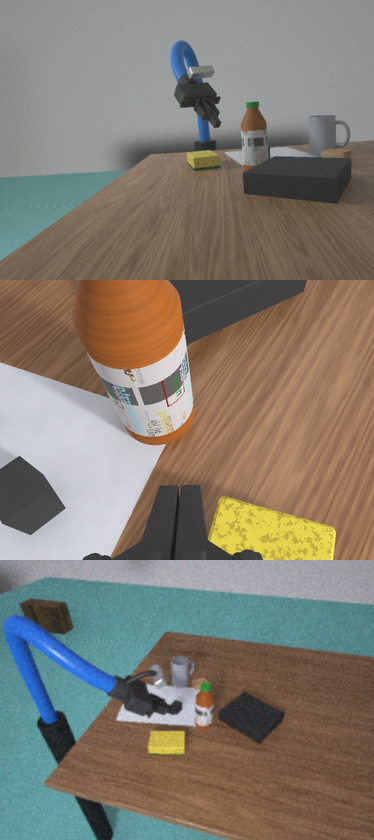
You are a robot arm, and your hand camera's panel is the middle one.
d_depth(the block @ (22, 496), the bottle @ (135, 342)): 1.9 in
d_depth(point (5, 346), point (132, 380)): 5.6 in
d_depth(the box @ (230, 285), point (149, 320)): 5.1 in
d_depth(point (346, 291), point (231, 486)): 3.5 in
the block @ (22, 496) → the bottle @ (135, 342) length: 5.0 in
